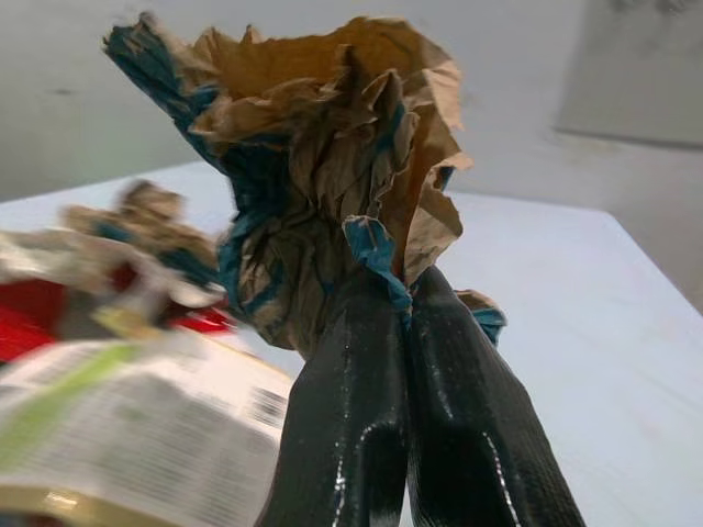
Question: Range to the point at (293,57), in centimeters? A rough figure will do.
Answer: 11 cm

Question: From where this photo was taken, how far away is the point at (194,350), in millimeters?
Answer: 233 mm

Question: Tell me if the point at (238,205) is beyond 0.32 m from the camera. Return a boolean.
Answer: false

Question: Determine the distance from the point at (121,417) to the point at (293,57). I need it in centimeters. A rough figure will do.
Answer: 16 cm

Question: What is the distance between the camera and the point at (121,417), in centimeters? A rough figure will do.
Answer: 18 cm

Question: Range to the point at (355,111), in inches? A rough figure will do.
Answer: 4 in

